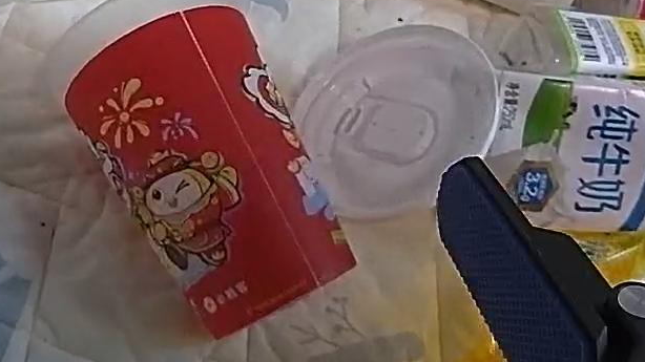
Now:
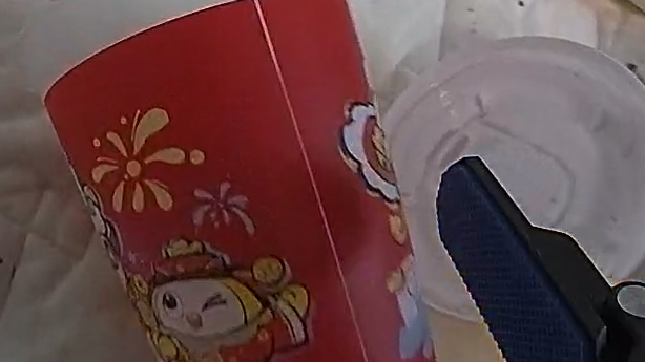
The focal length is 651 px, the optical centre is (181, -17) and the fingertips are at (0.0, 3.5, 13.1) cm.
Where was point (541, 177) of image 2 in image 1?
[413, 122]
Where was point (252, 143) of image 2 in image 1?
[189, 89]
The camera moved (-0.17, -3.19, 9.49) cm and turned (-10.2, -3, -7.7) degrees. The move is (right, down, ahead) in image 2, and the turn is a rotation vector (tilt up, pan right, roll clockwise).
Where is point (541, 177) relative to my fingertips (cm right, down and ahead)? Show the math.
In image 1: (413, 122)
Lens distortion: too large to triangulate
Depth by eye ≈ 16.2 cm
Right of the camera ≈ 10.5 cm
Down from the camera ≈ 5.7 cm
From the fingertips = (right, down, depth) − fingertips = (10.5, 5.7, 16.2) − (0.0, 3.5, 13.1) = (10.5, 2.2, 3.1) cm
Between the fingers? no
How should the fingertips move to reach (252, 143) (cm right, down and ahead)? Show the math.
In image 1: (189, 89)
Lens distortion: small
With the camera's turn undone = (189, 89) rotated by (10.2, 3, 7.7) degrees = (216, -25)
Shift in y = -25 − 143 = -168 px
Pixels from centre = -25 − (-17) = -8 px
Depth = (focal length × move down − pixels from centre × move ahead) / shift = (651 × (-3.19) − (-8) × 9.49) / (-168) = (-2076.69 − (-75.92)) / (-168) = -2000.77 / (-168) = 11.9 cm
Right of the camera = (x − centre x) × depth / focal length = (252 − 181) × 11.9 / 651 = 1.3 cm
Down from the camera = (y − centre y) × depth / focal length = (143 − (-17)) × 11.9 / 651 = 2.9 cm
From the fingertips = (right, down, depth) − fingertips = (1.3, 2.9, 11.9) − (0.0, 3.5, 13.1) = (1.3, -0.6, -1.2) cm
Between the fingers? yes
